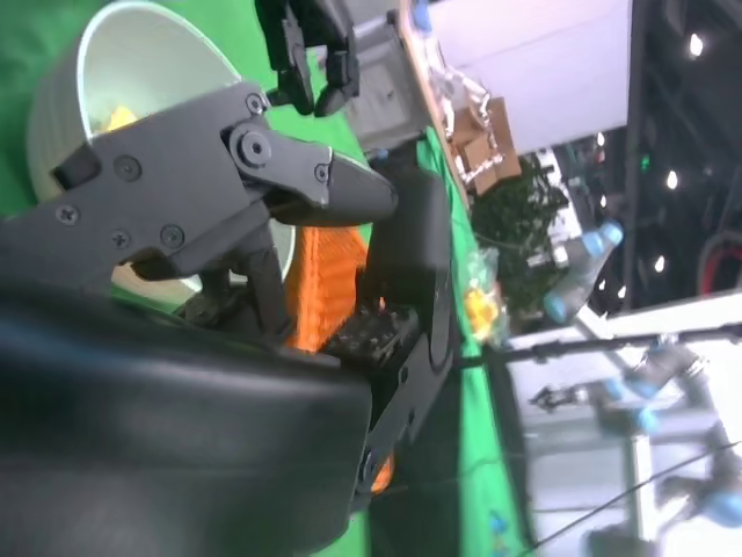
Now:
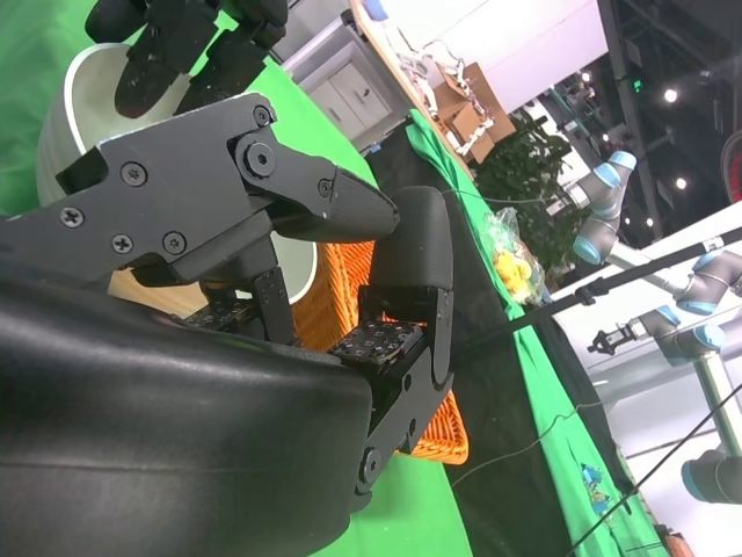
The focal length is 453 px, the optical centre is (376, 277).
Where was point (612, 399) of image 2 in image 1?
[537, 454]
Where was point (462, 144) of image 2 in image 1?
[467, 171]
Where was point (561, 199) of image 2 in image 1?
[544, 252]
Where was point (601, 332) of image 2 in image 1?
[545, 389]
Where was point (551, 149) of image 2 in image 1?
[549, 199]
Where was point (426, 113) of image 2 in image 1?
[441, 131]
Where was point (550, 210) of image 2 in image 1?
[530, 261]
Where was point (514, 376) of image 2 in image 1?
[452, 411]
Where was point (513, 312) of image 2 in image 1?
[468, 349]
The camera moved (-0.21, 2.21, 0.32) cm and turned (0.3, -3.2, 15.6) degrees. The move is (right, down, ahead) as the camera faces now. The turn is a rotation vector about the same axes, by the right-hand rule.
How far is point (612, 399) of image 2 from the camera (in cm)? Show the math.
Match in image 1: (537, 454)
Lens distortion: small
Without the rotation = (537, 454) rotated by (-0.3, 3.2, -15.6) degrees = (610, 406)
Disparity in y = 406 - 399 = 7 px, too small to triangulate
Depth by eye: about 158.0 cm
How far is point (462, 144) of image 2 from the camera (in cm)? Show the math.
Match in image 1: (467, 171)
Lens distortion: small
Without the rotation = (467, 171) rotated by (-0.3, 3.2, -15.6) degrees = (461, 148)
Disparity in y = 148 - 144 = 4 px, too small to triangulate
Depth by eye: about 241.9 cm
